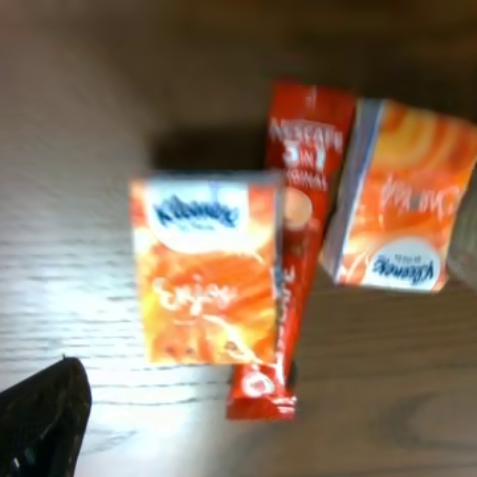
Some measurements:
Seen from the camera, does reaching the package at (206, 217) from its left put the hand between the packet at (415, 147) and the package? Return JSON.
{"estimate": "no"}

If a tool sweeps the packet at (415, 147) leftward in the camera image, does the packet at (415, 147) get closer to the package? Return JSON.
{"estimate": "yes"}

